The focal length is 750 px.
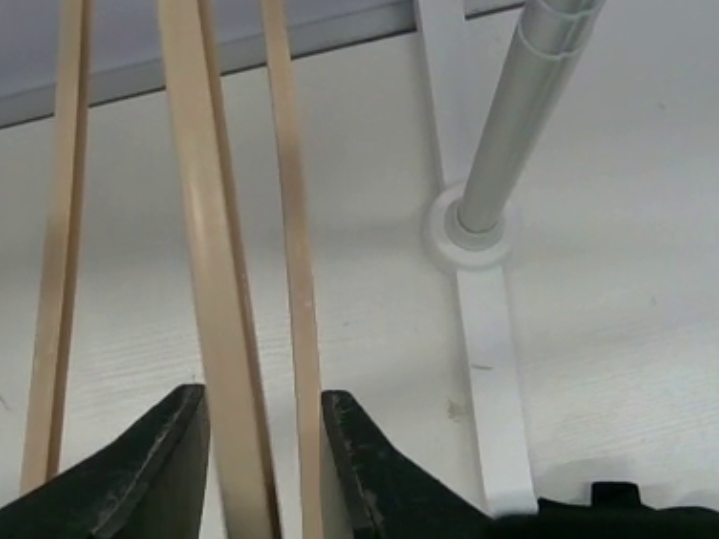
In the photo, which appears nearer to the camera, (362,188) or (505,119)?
(505,119)

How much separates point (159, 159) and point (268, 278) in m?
0.114

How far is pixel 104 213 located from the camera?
50.0cm

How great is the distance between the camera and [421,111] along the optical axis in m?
0.518

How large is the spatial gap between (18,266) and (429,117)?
11.65 inches

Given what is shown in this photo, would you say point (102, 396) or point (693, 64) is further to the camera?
point (693, 64)

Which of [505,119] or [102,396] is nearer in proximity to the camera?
[505,119]

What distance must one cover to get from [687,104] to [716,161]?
1.69 inches

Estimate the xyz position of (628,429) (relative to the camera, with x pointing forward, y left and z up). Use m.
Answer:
(0.469, -0.164, -0.098)

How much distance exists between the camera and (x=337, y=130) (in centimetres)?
51.5

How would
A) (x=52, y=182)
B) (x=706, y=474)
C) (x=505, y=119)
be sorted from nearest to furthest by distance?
1. (x=505, y=119)
2. (x=706, y=474)
3. (x=52, y=182)

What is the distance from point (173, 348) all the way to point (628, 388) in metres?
0.288

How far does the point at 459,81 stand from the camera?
1.659 ft

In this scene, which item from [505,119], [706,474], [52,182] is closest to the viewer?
[505,119]

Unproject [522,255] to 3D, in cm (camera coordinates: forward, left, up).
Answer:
(49.5, -10.4, 0.9)

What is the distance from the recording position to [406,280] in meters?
0.490

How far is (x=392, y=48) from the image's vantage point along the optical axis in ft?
1.734

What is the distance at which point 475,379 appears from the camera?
45.7cm

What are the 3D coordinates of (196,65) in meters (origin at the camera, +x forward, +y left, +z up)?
(0.123, 0.027, 0.033)

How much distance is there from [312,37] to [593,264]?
0.808 ft

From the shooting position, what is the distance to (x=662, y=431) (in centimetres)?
46.8

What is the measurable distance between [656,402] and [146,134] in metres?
0.376

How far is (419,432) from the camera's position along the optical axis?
467mm
